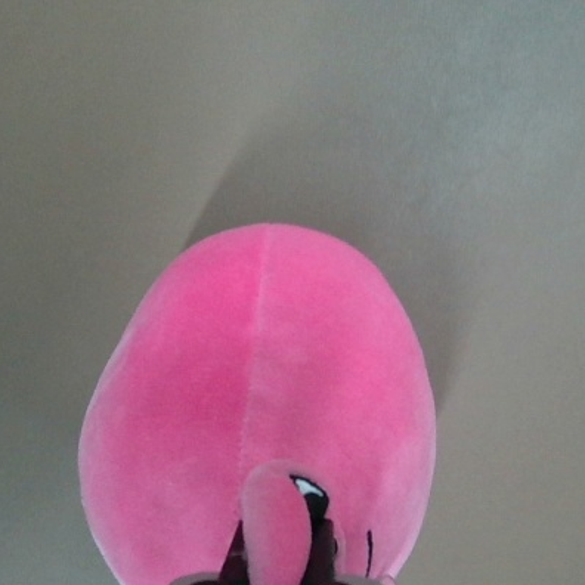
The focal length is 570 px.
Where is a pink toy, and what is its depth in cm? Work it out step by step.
Pixel: (266, 362)
Edge pixels: (122, 337), (404, 560)
Apparent size = √((404 - 122)² + (560 - 337)²) = 360 px
Actual size ≈ 12.0 cm
Depth = focal length · actual size / apparent size = 570 · 12.0 / 360 = 19.0 cm
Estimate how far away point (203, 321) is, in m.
0.183
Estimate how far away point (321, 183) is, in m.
0.279
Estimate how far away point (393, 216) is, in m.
0.281
